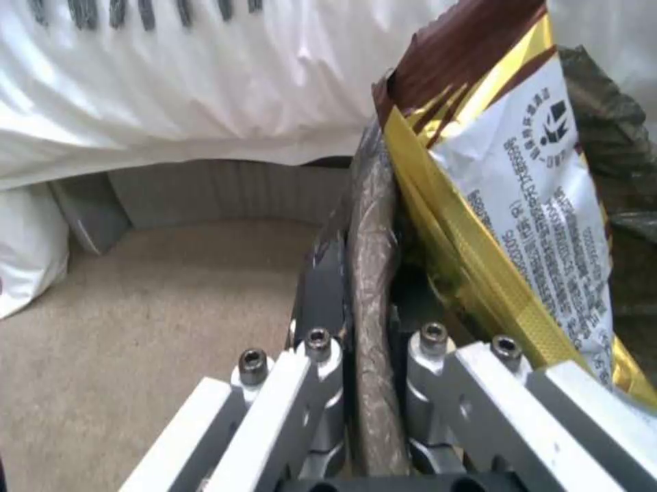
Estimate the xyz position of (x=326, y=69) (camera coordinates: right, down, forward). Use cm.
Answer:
(-0.2, -16.9, 42.1)

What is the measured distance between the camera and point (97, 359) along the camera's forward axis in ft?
1.982

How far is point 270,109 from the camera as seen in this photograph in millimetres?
459

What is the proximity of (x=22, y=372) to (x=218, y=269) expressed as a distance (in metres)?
0.360

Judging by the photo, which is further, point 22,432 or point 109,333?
point 109,333

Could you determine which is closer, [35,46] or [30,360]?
[35,46]

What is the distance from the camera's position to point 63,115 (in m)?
0.509

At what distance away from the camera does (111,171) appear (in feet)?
2.363

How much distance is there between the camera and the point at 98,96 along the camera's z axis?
1.609 ft

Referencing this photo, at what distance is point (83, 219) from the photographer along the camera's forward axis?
71.0 centimetres

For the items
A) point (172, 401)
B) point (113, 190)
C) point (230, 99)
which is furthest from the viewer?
point (113, 190)

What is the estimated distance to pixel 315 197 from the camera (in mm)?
735

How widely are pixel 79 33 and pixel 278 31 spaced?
0.278 metres

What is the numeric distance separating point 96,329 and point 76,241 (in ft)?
0.667

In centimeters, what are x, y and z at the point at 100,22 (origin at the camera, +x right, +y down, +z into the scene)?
(-29.9, -22.3, 43.8)

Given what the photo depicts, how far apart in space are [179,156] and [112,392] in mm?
321

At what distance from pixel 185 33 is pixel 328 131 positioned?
0.205 metres

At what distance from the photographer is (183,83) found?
18.13 inches

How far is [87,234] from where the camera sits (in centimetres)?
72.6

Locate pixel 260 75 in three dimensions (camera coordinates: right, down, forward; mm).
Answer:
(-88, -170, 439)

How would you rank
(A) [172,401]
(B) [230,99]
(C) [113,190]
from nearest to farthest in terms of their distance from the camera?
(B) [230,99] < (A) [172,401] < (C) [113,190]

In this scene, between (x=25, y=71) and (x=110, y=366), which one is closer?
(x=25, y=71)

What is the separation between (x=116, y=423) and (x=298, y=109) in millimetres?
467
